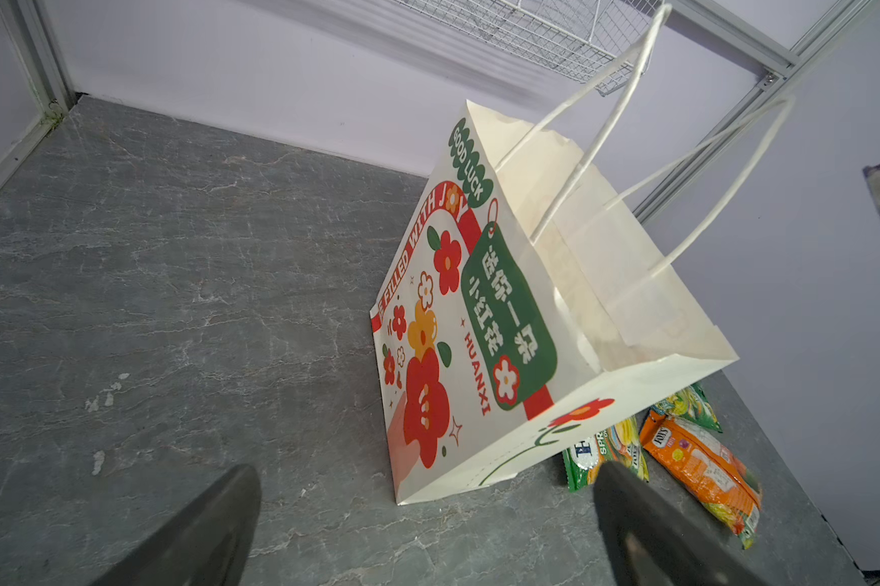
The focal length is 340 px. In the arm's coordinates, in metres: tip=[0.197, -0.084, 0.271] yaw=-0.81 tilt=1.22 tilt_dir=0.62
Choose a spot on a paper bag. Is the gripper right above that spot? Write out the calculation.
Paper bag: at (507, 438)
Spot straight below the gripper: (301, 573)
Gap right in the picture ≈ 0.081 m
Gap up in the picture ≈ 0.046 m
Picture right, in the arm's axes = (cos(yaw), sin(yaw)) = (cos(-0.81), sin(-0.81)) = (0.689, -0.724)
Picture up, in the arm's axes = (-sin(yaw), cos(yaw)) = (0.724, 0.689)
Move = gap right × picture right + gap up × picture up = 0.081 × (0.689, -0.724) + 0.046 × (0.724, 0.689) = (0.089, -0.027) m
New position = tip + move = (0.197, -0.084) + (0.089, -0.027) = (0.286, -0.111) m
Distance to move = √(0.089² + (-0.027)²) = 0.093 m
Lined up (within 0.02 m)? 0.093 ≥ 0.02, so no
